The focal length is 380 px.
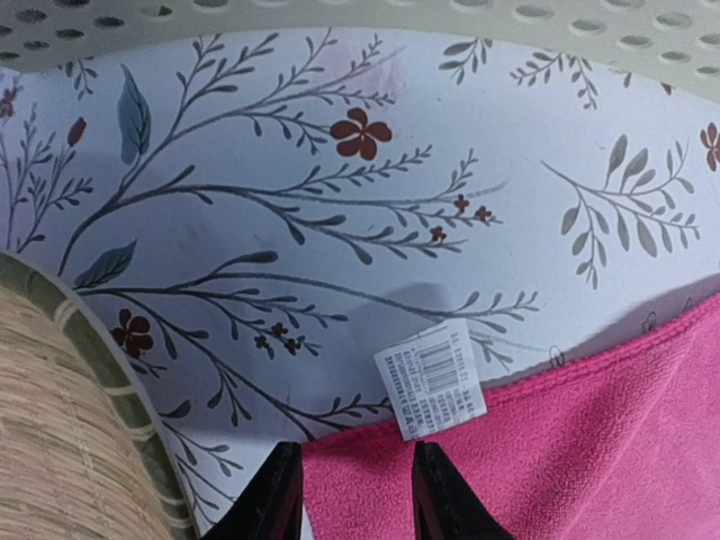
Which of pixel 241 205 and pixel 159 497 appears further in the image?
pixel 241 205

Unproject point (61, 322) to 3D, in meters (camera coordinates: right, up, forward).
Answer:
(-0.065, -0.013, 0.067)

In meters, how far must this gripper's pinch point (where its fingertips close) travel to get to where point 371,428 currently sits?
0.01

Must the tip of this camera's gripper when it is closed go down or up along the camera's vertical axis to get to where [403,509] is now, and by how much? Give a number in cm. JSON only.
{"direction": "down", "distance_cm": 2.4}

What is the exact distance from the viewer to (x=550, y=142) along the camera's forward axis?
9.5 centimetres

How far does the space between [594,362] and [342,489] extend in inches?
3.38

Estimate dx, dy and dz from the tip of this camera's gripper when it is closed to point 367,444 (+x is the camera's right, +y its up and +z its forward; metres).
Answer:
(0.003, -0.001, 0.010)

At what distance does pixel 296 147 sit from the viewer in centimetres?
9.7

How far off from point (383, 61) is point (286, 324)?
7.6cm

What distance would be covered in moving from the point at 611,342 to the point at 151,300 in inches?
5.59

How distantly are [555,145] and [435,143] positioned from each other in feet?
0.12

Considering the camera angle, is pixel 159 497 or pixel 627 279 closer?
pixel 159 497

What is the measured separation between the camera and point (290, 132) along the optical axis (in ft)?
0.32

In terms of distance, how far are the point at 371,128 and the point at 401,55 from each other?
0.075ft

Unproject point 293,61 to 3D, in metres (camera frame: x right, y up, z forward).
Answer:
(-0.017, 0.056, 0.094)

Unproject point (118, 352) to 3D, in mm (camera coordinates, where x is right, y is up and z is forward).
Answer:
(-51, -19, 70)

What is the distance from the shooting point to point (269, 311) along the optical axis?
10.2 centimetres

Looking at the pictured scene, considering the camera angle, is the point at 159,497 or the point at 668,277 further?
the point at 668,277

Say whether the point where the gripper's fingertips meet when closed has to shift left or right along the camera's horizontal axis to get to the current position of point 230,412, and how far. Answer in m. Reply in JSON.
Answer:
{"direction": "left", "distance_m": 0.039}

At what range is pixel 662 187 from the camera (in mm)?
94

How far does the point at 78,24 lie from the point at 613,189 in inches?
6.17

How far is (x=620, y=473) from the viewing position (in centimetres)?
9.9

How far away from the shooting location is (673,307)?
9.9cm

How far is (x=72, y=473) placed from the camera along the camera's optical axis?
0.344 feet

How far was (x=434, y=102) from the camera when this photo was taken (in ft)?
0.31
